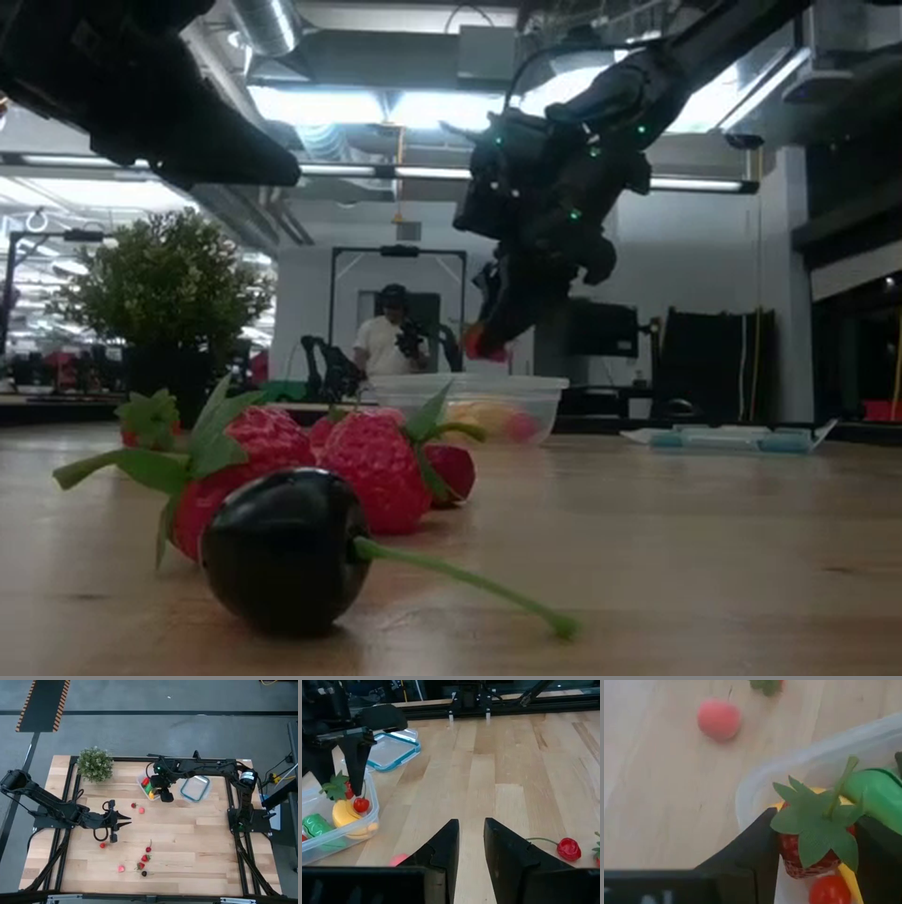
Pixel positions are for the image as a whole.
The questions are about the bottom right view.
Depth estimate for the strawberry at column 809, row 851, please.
The camera is 0.080 m from the strawberry at column 809, row 851.

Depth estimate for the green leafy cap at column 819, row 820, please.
The camera is 0.085 m from the green leafy cap at column 819, row 820.

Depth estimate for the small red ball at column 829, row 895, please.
The camera is 0.146 m from the small red ball at column 829, row 895.

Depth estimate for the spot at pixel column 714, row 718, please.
The camera is 0.175 m from the spot at pixel column 714, row 718.

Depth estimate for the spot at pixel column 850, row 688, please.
The camera is 0.185 m from the spot at pixel column 850, row 688.

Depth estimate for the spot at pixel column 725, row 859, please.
The camera is 0.063 m from the spot at pixel column 725, row 859.

